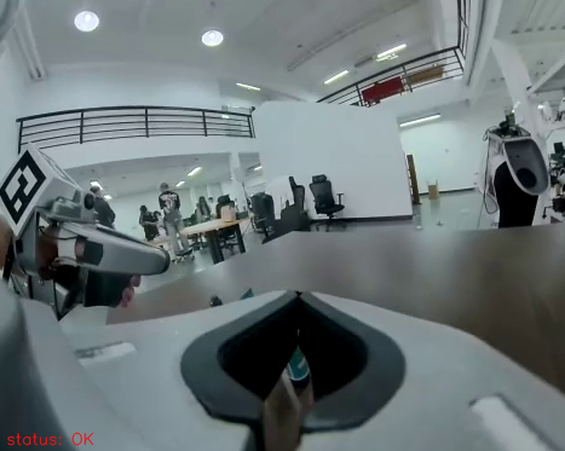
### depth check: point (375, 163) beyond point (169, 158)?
no

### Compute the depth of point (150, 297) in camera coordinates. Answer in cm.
46 centimeters

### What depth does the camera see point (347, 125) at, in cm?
325 centimeters

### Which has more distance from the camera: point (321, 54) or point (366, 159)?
point (321, 54)

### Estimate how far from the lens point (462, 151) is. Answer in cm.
329 centimeters

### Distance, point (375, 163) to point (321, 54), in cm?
560 centimeters

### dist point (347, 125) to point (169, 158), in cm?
419 centimeters

